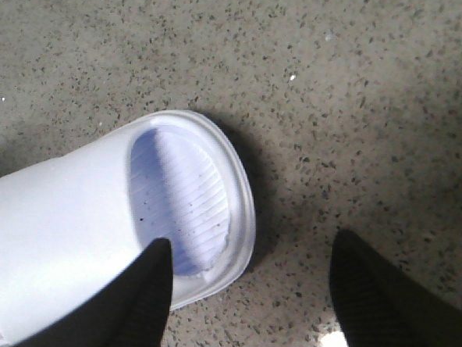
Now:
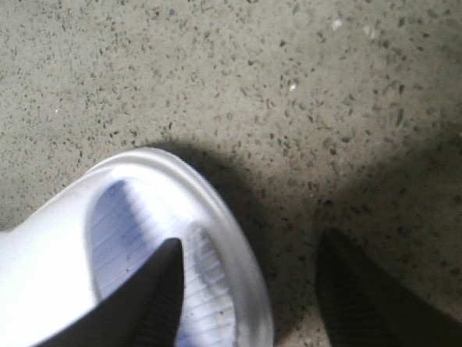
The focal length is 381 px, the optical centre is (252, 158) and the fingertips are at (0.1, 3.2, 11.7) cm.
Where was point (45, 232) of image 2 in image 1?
[93, 160]
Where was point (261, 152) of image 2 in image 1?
[263, 122]
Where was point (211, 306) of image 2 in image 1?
[211, 222]
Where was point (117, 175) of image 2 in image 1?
[156, 123]
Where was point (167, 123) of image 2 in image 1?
[194, 97]
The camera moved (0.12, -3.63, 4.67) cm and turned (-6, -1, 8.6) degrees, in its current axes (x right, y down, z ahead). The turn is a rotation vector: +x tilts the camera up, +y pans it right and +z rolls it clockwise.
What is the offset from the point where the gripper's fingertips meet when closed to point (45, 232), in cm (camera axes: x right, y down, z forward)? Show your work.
In image 1: (93, 160)
Lens distortion: small
Without the rotation = (93, 160) rotated by (6, 1, -8.6) degrees = (100, 143)
Disparity in y = 143 - 232 = -89 px
Pixels from centre = 143 - 158 = -15 px
Depth = (focal length · move down - pixels from centre · move ahead) / disparity = (381 · (-3.63) - (-15) · 4.67) / (-89) = (-1383.03 - (-70.05)) / (-89) = -1312.98 / (-89) = 14.8 cm
Right of the camera = (x - centre x) · depth / focal length = (45 - 252) · 14.8 / 381 = -8.0 cm
Down from the camera = (y - centre y) · depth / focal length = (232 - 158) · 14.8 / 381 = 2.9 cm
Offset = (right, down, depth) - fingertips = (-8.0, 2.9, 14.8) - (0.1, 3.2, 11.7) = (-8.1, -0.3, 3.1) cm
Would closing now pinch that exact spot? no
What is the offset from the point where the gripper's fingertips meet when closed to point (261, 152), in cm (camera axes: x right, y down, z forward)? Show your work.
In image 1: (263, 122)
Lens distortion: small
Without the rotation = (263, 122) rotated by (6, 1, -8.6) degrees = (261, 80)
Disparity in y = 80 - 152 = -72 px
Pixels from centre = 80 - 158 = -78 px
Depth = (focal length · move down - pixels from centre · move ahead) / disparity = (381 · (-3.63) - (-78) · 4.67) / (-72) = (-1383.03 - (-364.26)) / (-72) = -1018.77 / (-72) = 14.1 cm
Right of the camera = (x - centre x) · depth / focal length = (261 - 252) · 14.1 / 381 = 0.3 cm
Down from the camera = (y - centre y) · depth / focal length = (152 - 158) · 14.1 / 381 = -0.2 cm
Offset = (right, down, depth) - fingertips = (0.3, -0.2, 14.1) - (0.1, 3.2, 11.7) = (0.2, -3.4, 2.4) cm
Would closing now pinch that exact spot? no
